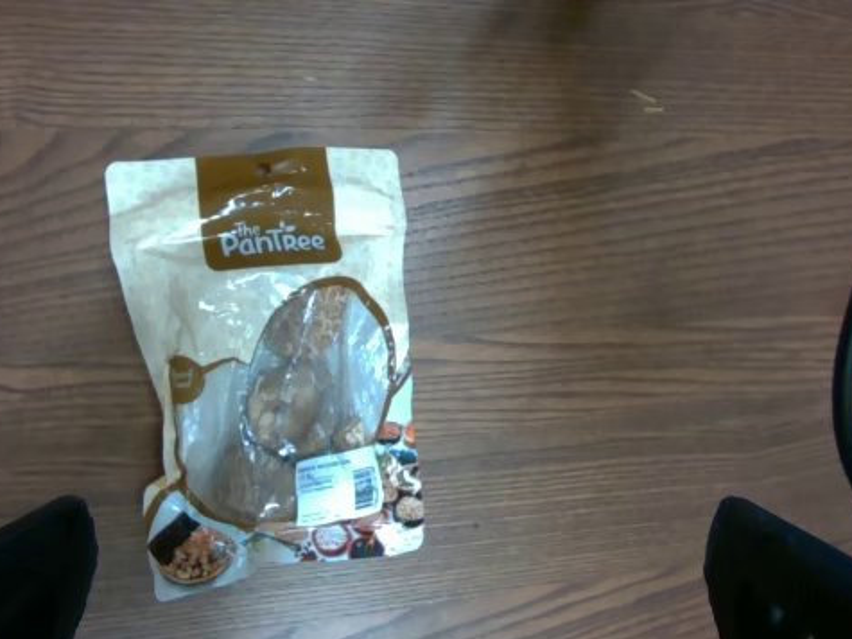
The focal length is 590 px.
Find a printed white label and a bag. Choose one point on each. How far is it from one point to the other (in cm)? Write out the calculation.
Printed white label: at (339, 478), depth: about 31.3 cm
Bag: at (259, 236), depth: about 29.6 cm
Difference in the image plane: about 13.3 cm
Depth difference = 31.3 - 29.6 = 1.7 cm
Total distance = sqrt(difference in the image plane^2 + depth difference^2) = sqrt(13.3^2 + 1.7^2) = 13.4 cm
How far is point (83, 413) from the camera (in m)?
0.310
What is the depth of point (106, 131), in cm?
30.6
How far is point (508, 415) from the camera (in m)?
0.357
